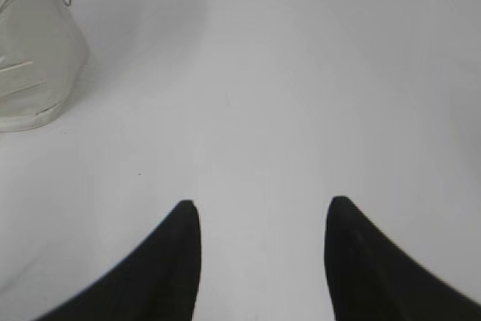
Q: Move the jaws to point at the bag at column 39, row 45: how far each way? Reply in plain English.
A: In the wrist camera view, aligning the jaws with the bag takes a move of 18.3 cm to the left and 0.3 cm up.
Q: how far is the bag in front of gripper along the direction its pointing
Reply in plain English.
A: Along the gripper's pointing direction, the bag lies ahead of the fingertips by 26.3 cm.
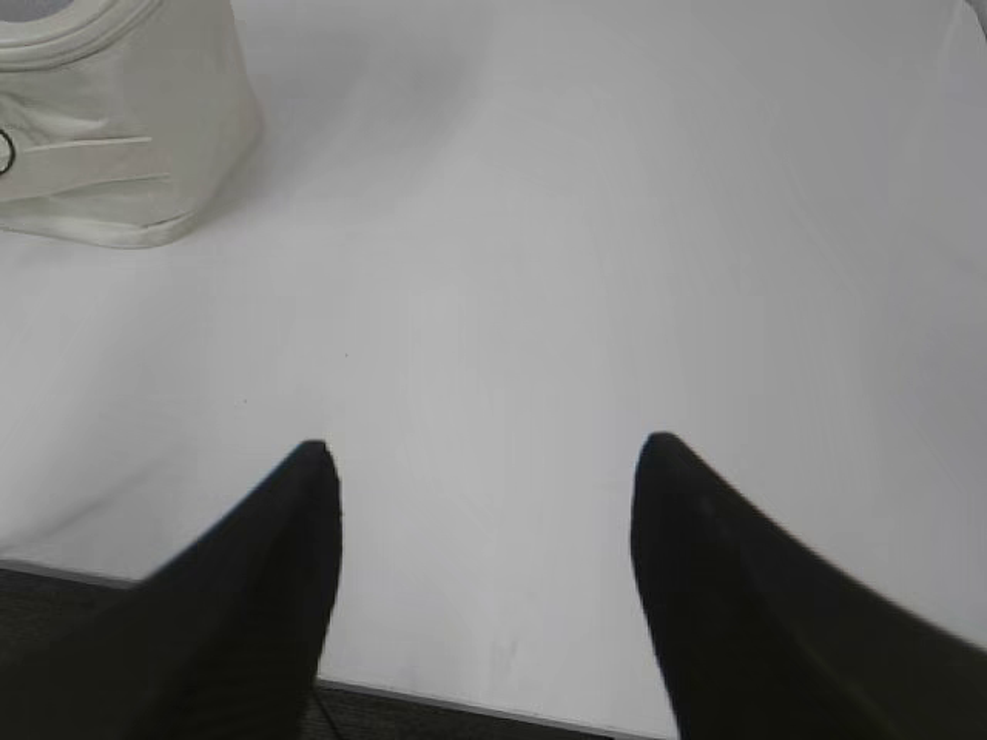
Q: Move the jaws to point at the bag at column 131, row 111: how far each way? Reply in plain English.
A: In the wrist camera view, aligning the jaws with the bag at column 131, row 111 takes a move of 14.9 cm to the left and 2.8 cm up.
Q: how far is the bag at column 131, row 111 in front of gripper along the direction its pointing
Reply in plain English.
A: Along the gripper's pointing direction, the bag at column 131, row 111 lies ahead of the fingertips by 24.4 cm.
